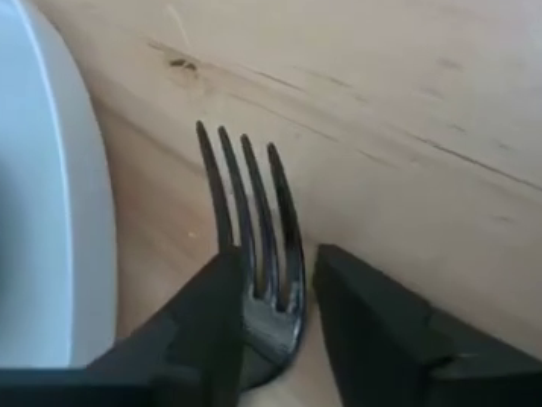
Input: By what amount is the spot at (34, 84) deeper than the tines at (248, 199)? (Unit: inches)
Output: 1.7in
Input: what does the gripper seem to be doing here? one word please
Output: grasping
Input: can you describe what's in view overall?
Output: a dark metal fork lies on a light wooden surface, with its four tines pointing up the frame. the black fingers of a gripper are on either side of it near the bottom. part of a smooth white, rounded object shows along the left edge.
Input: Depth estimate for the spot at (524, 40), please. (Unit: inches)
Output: 3.3in
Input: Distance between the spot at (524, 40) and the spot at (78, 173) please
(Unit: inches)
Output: 4.0in
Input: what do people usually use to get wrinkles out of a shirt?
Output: an iron or a steamer
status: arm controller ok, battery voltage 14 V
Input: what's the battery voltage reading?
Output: the battery voltage is 14 V.
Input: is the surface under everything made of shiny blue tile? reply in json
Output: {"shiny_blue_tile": false, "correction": "the surface is light wood with visible grain"}
